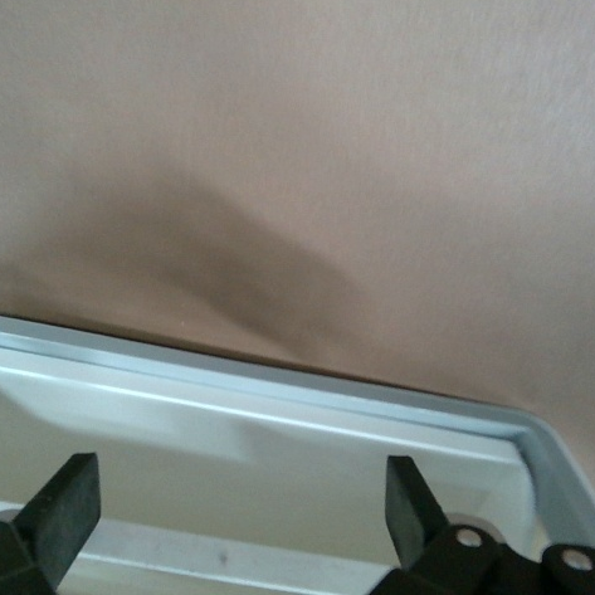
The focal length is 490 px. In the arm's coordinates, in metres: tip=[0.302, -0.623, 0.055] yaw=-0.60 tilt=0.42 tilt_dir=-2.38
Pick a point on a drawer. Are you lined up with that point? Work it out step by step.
Drawer: at (233, 408)
Where the gripper would land: (242, 482)
Gap right in the image ≈ -0.009 m
Gap up in the image ≈ 0.000 m
Image right, in the arm's axes = (cos(yaw), sin(yaw)) = (cos(-0.60), sin(-0.60)) = (0.825, -0.565)
Image up, in the arm's axes = (-sin(yaw), cos(yaw)) = (0.565, 0.825)
Move = gap right · image right + gap up · image up = -0.009 · (0.825, -0.565) + 0.000 · (0.565, 0.825) = (-0.007, 0.005) m
Goal = tip + move = (0.302, -0.623) + (-0.007, 0.005) = (0.295, -0.618) m
Distance to move = √((-0.007)² + 0.005²) = 0.009 m
Lined up (within 0.02 m)? 0.009 < 0.02, so yes
